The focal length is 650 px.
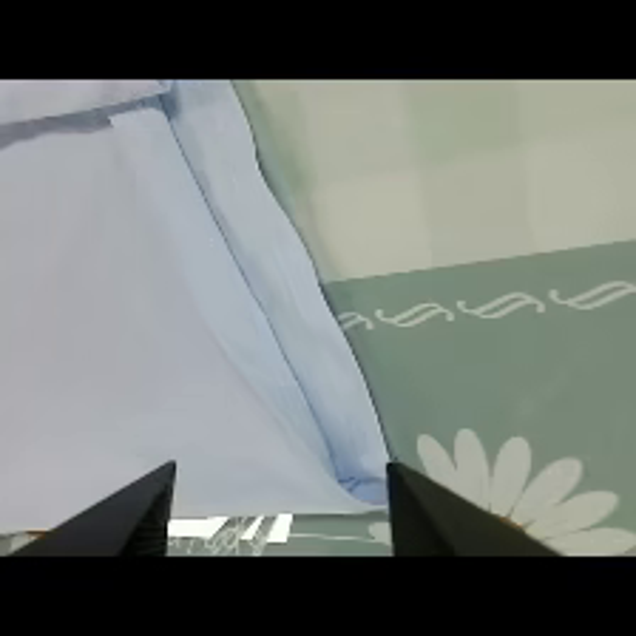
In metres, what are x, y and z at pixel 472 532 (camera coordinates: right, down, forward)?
(0.043, 0.039, 0.143)

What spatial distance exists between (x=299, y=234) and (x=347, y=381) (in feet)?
0.237

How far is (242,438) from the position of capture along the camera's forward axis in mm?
346

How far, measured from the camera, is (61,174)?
331 mm

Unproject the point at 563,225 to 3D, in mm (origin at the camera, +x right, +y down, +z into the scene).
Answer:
(106, -48, 240)

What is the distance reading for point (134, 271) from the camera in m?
0.337

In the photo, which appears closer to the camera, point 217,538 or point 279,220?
point 279,220

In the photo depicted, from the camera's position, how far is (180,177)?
0.992ft

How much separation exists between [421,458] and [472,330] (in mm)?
68

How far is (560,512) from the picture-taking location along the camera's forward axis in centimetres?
28.1

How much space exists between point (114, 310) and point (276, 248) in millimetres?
105

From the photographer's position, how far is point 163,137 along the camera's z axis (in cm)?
29.8

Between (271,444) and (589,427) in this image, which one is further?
(271,444)

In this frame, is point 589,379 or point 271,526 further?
point 271,526

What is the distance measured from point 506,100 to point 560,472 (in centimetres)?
15.1

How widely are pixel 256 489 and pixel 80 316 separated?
0.136m

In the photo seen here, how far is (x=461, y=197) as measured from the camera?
0.828 feet

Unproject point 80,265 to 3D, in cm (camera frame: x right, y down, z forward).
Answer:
(-10.5, -4.8, 34.8)

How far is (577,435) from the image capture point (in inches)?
10.47

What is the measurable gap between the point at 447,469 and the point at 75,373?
21.6cm

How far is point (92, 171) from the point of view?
32.3 centimetres
